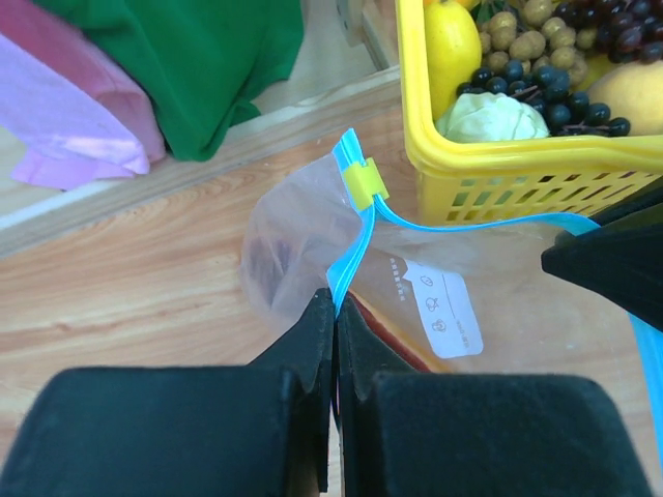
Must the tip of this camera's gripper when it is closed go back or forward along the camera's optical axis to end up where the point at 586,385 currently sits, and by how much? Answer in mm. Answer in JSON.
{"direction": "back", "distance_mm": 115}

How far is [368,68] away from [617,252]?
1.279 feet

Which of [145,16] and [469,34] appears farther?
[469,34]

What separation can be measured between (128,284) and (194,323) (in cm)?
8.9

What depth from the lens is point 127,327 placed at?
1.406 feet

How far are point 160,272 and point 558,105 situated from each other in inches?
16.44

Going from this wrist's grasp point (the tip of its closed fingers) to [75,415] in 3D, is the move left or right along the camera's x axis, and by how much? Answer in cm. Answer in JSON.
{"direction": "left", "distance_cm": 2.0}

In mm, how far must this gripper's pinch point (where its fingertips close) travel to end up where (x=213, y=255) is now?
320

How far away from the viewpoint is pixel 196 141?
34.7cm

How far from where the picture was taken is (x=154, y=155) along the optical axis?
365 millimetres

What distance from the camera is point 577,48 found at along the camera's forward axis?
41.2 centimetres

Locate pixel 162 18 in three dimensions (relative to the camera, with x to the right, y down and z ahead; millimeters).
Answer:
(-115, -153, 261)

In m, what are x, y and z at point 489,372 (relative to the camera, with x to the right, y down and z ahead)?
(0.152, 0.120, 0.404)

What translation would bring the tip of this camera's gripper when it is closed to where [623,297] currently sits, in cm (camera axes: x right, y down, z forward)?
(12.0, 0.0, 1.8)

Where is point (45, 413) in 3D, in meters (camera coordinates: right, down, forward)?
(-0.024, 0.013, 0.032)

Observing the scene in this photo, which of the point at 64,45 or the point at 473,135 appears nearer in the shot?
the point at 64,45

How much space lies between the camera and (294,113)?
16.28 inches

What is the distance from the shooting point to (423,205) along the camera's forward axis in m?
0.317

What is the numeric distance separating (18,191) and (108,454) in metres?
0.577

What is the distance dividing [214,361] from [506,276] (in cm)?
30.7

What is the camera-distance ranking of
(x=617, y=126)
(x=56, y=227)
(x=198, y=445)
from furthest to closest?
(x=56, y=227), (x=617, y=126), (x=198, y=445)

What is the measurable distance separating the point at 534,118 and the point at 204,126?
275 millimetres

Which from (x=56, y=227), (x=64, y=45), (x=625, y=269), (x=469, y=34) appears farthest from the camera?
(x=56, y=227)

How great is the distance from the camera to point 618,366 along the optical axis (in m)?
0.376

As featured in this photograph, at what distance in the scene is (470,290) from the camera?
15.95 inches

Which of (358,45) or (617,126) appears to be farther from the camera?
(358,45)

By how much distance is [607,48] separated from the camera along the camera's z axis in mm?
389
